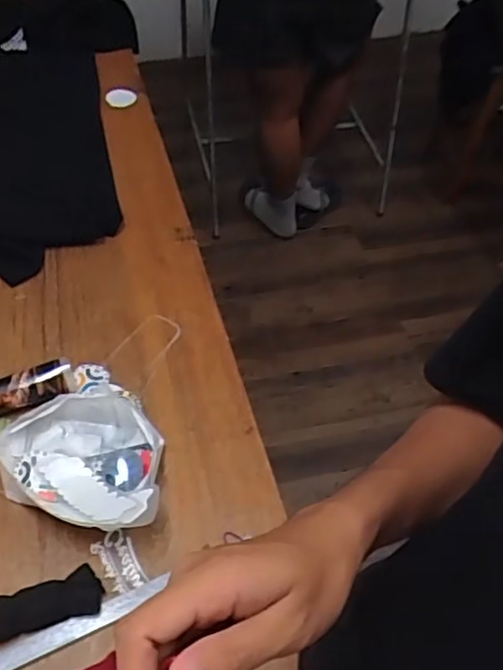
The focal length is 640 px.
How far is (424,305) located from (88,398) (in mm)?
1580

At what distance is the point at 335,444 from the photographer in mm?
1769

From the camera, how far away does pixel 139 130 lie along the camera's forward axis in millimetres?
1259

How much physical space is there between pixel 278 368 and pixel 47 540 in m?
1.212

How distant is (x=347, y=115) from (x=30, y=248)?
5.807 ft

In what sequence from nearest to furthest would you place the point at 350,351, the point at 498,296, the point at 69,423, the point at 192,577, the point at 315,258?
the point at 192,577
the point at 498,296
the point at 69,423
the point at 350,351
the point at 315,258

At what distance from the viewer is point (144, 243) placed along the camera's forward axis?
3.545ft

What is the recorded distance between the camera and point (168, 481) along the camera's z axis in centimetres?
81.8

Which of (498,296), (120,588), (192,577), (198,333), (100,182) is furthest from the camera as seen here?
(100,182)

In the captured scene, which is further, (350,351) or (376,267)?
(376,267)

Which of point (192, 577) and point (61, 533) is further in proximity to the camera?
point (61, 533)

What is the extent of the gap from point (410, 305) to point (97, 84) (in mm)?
1249

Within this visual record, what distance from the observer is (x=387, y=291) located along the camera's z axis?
7.269ft

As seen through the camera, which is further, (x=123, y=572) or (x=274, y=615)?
(x=123, y=572)

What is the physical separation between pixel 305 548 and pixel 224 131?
2.342 meters

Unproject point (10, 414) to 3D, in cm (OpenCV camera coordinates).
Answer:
(-32.4, 10.6, 84.4)

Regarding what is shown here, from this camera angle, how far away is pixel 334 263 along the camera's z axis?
87.50 inches

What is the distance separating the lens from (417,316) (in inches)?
84.11

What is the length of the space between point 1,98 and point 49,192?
206 millimetres

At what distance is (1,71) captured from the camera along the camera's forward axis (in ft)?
4.332

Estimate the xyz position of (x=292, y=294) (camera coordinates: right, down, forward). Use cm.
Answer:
(13.1, -12.9, 212.2)

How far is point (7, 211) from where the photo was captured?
143.2 centimetres

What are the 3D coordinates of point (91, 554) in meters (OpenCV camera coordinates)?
(-0.192, 0.264, 0.745)
